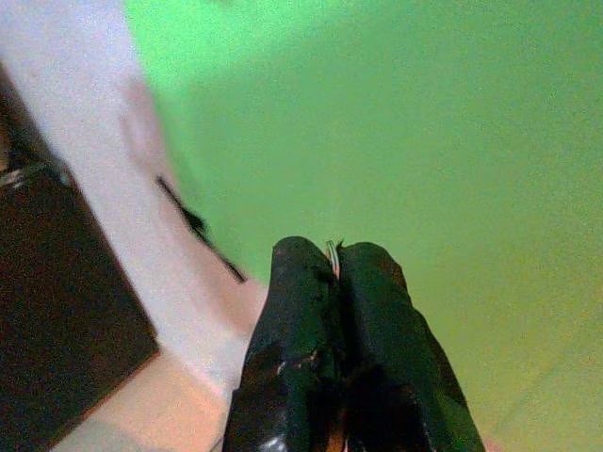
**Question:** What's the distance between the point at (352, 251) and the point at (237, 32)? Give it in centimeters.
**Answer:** 12.4

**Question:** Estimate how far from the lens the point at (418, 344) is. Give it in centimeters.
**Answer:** 6.3

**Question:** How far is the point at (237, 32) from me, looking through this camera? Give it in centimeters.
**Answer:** 16.6

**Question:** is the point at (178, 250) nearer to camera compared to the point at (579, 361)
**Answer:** No.

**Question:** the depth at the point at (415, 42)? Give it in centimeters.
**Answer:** 11.2

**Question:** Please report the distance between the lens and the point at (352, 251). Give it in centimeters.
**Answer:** 9.0

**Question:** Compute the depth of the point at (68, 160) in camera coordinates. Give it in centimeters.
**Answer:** 54.3

